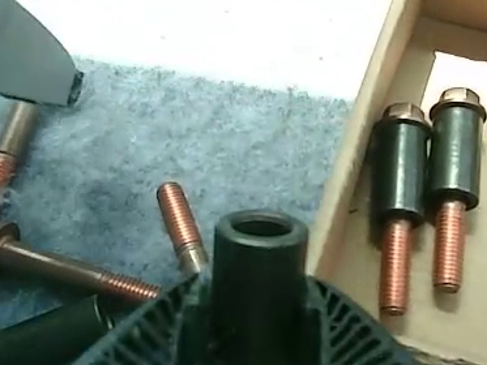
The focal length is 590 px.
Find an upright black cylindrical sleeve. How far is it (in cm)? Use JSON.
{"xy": [260, 250], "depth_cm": 10.7}
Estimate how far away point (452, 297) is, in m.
0.197
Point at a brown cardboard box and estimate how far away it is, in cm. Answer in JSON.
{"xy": [362, 117], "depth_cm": 17.0}
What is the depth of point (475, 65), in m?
0.244
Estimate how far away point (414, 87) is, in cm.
23.9
